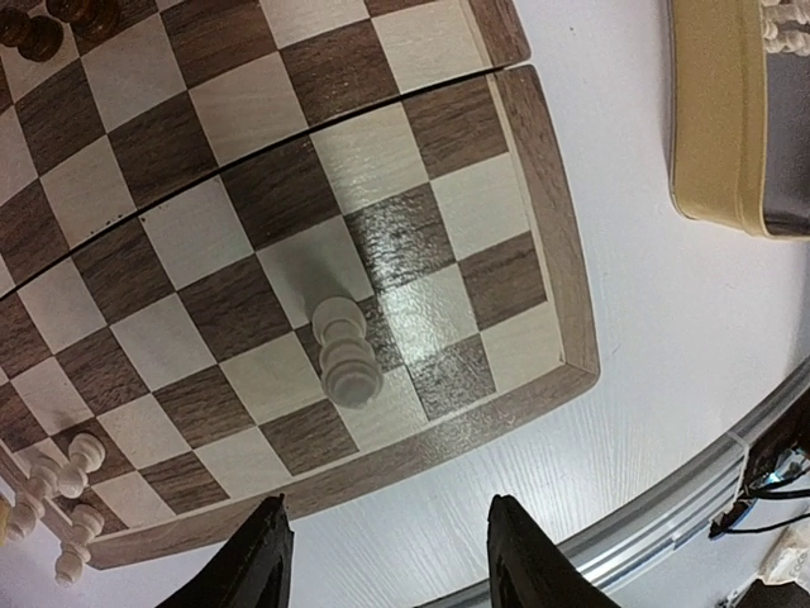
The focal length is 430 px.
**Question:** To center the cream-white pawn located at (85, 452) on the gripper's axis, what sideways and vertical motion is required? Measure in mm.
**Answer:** 122 millimeters left, 26 millimeters down

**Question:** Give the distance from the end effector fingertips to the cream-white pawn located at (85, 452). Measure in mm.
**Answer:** 129 millimeters

